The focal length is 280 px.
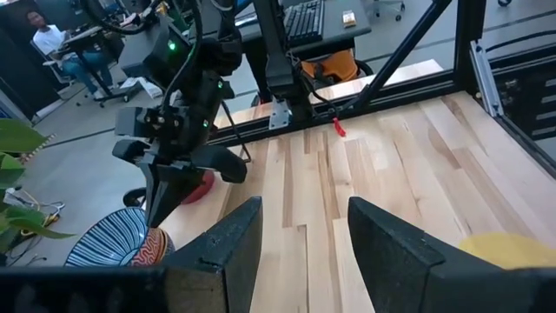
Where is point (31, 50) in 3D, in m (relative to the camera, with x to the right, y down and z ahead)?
(-4.121, -1.801, 4.615)

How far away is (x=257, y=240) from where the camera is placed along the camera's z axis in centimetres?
9.1

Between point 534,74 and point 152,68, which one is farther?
point 534,74

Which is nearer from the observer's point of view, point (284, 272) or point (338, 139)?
point (284, 272)

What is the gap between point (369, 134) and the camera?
2.018ft

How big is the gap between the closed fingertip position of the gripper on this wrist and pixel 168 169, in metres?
0.256

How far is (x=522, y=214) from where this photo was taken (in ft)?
1.236

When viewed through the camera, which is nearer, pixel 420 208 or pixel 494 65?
pixel 420 208

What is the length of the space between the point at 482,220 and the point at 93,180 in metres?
3.437

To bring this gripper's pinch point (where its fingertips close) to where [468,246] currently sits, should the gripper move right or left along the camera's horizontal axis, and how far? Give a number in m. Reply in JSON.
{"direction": "right", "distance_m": 0.217}

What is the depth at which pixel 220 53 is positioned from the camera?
0.359 metres

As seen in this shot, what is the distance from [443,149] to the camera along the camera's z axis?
513mm

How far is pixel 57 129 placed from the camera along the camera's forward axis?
180.99 inches

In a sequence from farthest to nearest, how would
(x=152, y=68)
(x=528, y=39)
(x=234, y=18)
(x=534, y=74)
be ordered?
(x=528, y=39) → (x=534, y=74) → (x=234, y=18) → (x=152, y=68)

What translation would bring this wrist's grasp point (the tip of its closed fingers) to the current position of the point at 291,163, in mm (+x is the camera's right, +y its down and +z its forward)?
(14, -12, 510)

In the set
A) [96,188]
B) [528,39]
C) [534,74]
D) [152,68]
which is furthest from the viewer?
[96,188]

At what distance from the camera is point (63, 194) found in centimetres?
292.9

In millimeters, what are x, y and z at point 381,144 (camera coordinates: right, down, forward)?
(207, -31, 576)

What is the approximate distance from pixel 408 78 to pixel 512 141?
0.312 metres

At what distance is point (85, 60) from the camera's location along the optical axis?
437.9 cm

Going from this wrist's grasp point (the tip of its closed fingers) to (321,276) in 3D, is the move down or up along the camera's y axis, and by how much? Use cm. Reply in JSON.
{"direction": "down", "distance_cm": 14.8}

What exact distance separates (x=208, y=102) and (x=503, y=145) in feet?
1.616

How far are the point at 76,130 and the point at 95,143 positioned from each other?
906mm

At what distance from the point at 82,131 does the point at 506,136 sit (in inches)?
196.45

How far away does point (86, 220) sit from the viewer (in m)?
2.445

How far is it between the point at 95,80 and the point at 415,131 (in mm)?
5351

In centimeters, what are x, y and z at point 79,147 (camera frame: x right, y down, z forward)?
(-272.8, -16.7, 378.3)
